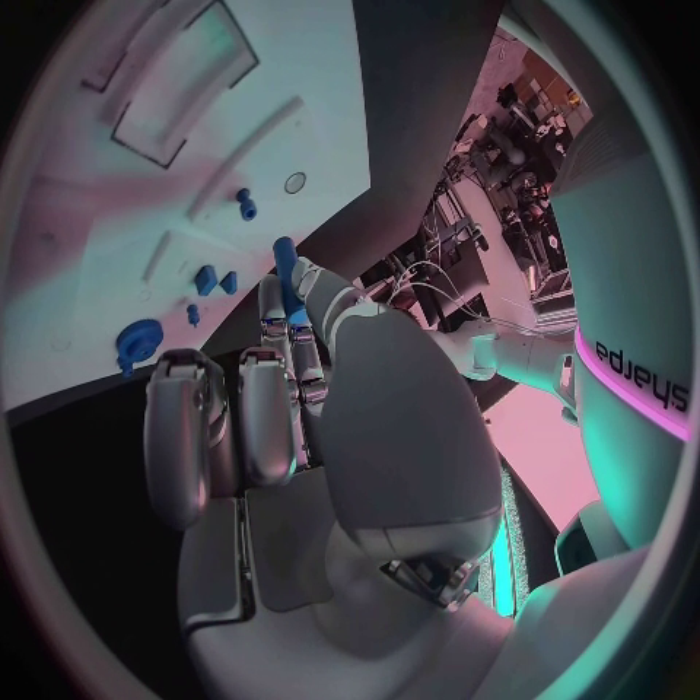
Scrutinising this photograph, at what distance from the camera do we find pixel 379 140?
170 mm

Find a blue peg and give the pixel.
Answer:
[288, 273]

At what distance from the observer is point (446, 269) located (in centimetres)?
129.2

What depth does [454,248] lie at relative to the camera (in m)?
1.255

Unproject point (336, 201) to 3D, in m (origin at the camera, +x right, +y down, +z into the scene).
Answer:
(-0.011, -0.155, 0.231)

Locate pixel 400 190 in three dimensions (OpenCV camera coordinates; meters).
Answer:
(0.099, -0.225, 0.296)

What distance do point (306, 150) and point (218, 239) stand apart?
105mm

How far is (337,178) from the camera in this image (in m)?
0.192

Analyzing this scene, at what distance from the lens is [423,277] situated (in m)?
0.736

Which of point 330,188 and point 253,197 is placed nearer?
point 253,197

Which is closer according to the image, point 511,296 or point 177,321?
point 177,321

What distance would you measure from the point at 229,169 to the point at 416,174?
0.295 meters

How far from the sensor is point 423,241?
67.4 centimetres

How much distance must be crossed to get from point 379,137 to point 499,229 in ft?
10.820

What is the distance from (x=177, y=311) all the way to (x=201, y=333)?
10.3cm

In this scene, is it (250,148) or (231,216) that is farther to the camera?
(231,216)

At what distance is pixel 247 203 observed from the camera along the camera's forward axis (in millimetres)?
128

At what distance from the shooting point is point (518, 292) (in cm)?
225.7
